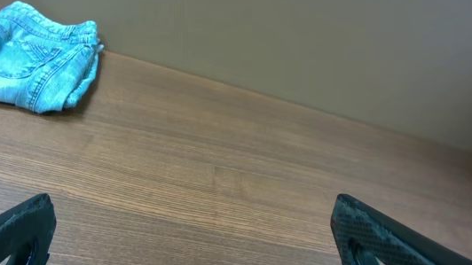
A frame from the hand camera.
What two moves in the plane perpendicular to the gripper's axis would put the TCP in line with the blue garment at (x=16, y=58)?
left 263 mm / down 49 mm

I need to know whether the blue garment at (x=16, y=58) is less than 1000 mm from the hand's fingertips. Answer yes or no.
yes

